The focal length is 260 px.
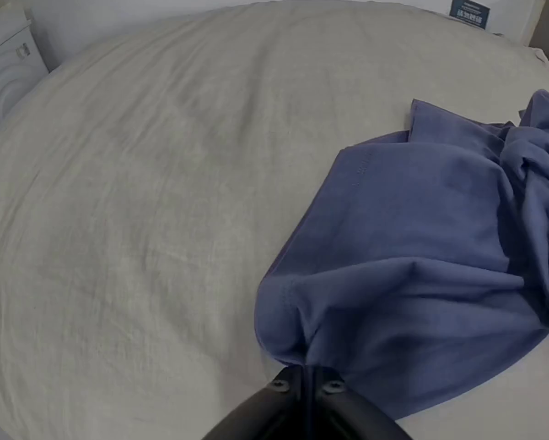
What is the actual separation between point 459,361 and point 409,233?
0.082 metres

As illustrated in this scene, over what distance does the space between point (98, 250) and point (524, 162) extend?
32.3 cm

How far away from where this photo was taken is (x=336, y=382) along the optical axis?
8.0 centimetres

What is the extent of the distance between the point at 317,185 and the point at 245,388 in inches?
5.09

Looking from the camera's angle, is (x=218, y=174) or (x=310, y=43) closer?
(x=218, y=174)

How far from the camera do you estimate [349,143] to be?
19.2 cm

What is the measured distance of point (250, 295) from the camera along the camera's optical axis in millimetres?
133

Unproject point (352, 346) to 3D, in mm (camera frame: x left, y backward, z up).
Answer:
(-39, -116, -64)

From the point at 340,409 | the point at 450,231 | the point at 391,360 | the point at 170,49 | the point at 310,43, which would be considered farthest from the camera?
the point at 170,49

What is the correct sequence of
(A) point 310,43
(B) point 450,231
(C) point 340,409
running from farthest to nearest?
(A) point 310,43 → (B) point 450,231 → (C) point 340,409

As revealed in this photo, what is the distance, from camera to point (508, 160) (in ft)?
0.469

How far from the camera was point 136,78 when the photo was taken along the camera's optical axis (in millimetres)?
330

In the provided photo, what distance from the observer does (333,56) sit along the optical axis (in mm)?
294

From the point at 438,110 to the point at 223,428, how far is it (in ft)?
0.894

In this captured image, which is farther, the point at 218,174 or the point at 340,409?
the point at 218,174

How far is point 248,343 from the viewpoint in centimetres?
11.9

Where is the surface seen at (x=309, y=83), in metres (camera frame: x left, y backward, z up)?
(-0.033, -0.250, 0.144)

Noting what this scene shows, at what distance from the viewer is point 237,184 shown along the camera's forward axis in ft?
0.581

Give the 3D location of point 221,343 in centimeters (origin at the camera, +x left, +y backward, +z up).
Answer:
(2.8, -12.0, -6.1)

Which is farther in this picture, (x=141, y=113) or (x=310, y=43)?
(x=310, y=43)

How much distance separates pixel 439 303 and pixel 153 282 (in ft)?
0.547

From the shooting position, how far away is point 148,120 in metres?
0.244

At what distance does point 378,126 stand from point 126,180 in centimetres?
21.6
